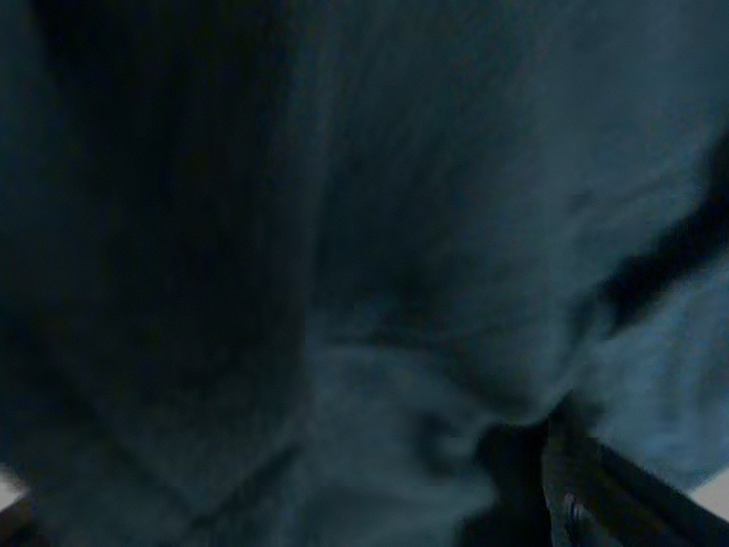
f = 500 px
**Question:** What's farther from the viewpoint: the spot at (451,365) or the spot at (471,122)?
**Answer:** spot at (451,365)

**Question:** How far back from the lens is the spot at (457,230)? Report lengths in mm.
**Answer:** 106

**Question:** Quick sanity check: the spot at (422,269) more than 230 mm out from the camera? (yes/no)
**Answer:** no

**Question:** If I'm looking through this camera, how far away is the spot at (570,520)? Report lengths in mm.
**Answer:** 85

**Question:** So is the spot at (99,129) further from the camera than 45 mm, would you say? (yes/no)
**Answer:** yes

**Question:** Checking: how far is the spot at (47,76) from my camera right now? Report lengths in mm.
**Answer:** 72

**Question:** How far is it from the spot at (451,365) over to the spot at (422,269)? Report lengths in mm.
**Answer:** 27

